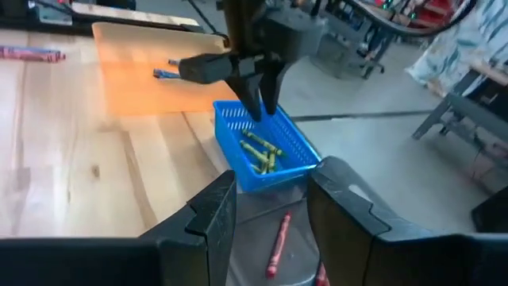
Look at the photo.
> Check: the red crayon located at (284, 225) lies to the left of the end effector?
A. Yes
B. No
B
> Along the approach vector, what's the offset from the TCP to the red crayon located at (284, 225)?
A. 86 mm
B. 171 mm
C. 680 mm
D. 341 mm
B
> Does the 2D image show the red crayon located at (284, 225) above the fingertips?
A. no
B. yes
A
